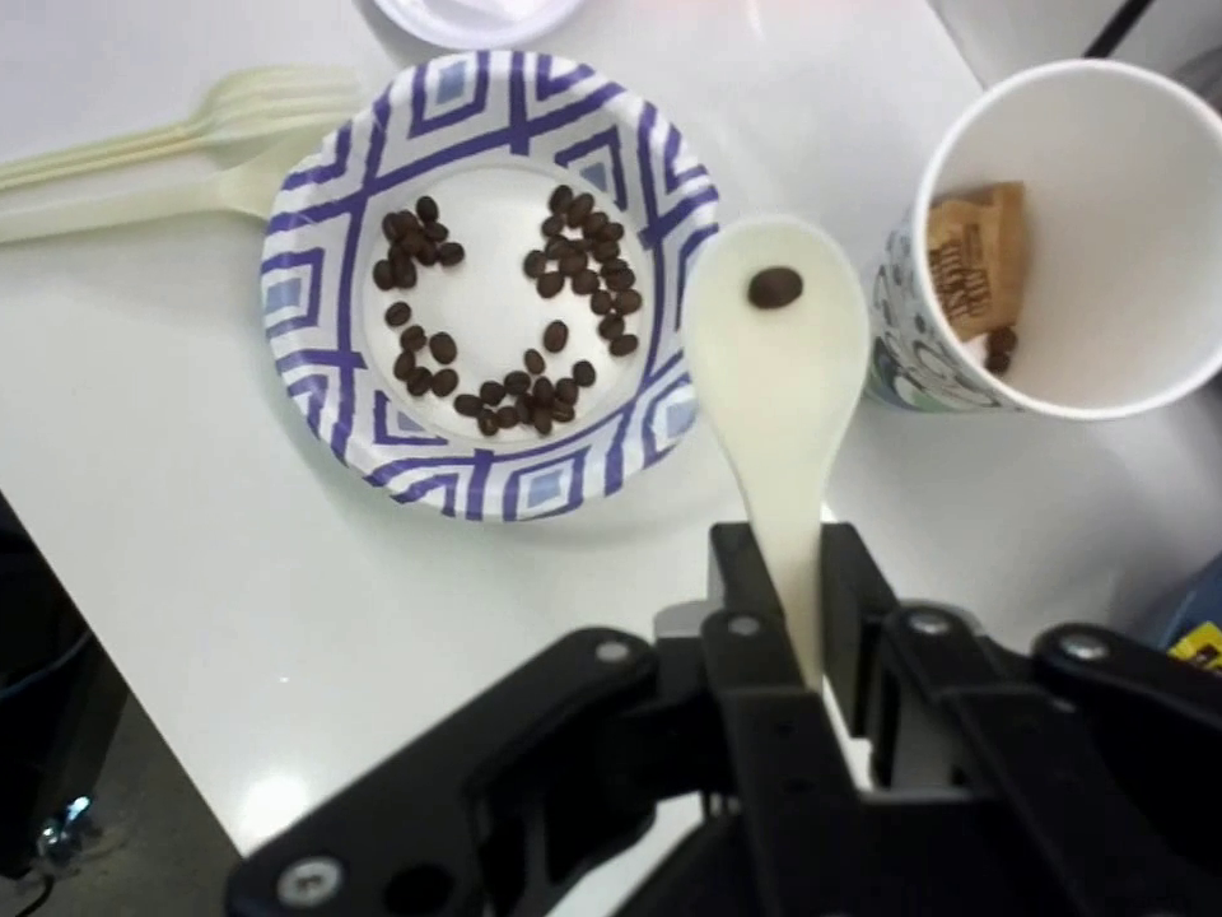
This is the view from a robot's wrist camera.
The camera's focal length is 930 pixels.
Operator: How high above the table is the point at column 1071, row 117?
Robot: 96 mm
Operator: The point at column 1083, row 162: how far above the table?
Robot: 80 mm
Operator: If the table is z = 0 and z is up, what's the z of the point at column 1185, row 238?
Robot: 95 mm
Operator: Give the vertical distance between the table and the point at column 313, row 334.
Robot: 29 mm
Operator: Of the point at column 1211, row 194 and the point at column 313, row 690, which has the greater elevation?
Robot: the point at column 1211, row 194
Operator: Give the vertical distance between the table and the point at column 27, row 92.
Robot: 0 mm
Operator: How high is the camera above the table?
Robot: 331 mm
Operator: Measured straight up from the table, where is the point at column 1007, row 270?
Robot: 38 mm
